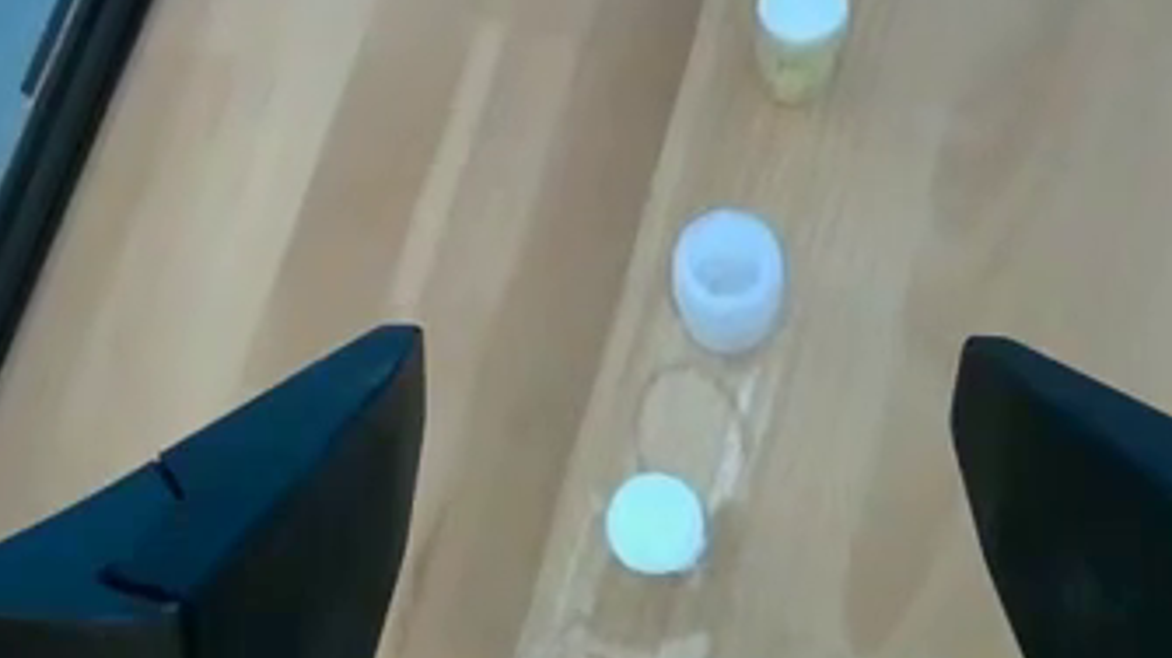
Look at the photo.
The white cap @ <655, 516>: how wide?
0.027 meters.
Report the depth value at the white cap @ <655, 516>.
0.308 meters.
